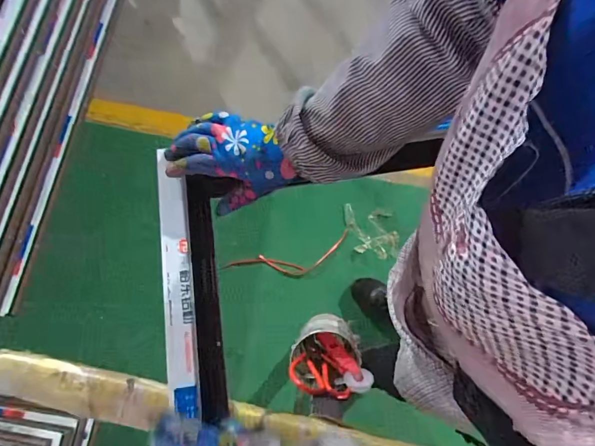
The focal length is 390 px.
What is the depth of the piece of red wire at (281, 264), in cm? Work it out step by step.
Endpoints: (223, 268), (348, 233)
Physical span: about 41.2 cm
Span in pixels = sqrt((348 - 223)^2 + (268 - 233)^2) = 130 px
Distance = focal length * physical span / span in pixels = 390 * 41.2 / 130 = 123.6 cm
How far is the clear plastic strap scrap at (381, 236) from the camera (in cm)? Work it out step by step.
Endpoints: (380, 209), (380, 259)
Physical span: about 16.0 cm
Span in pixels = 259 - 209 = 50 px
Distance = focal length * physical span / span in pixels = 390 * 16.0 / 50 = 124.8 cm
